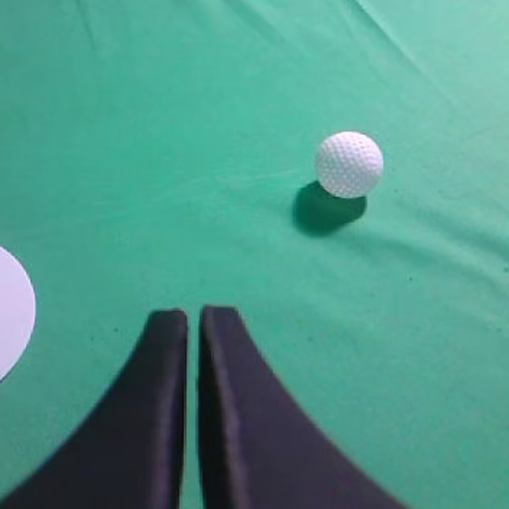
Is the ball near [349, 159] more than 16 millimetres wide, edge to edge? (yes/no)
yes

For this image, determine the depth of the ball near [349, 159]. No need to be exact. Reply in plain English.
From where the picture was taken, the ball near [349, 159] is about 41 centimetres away.

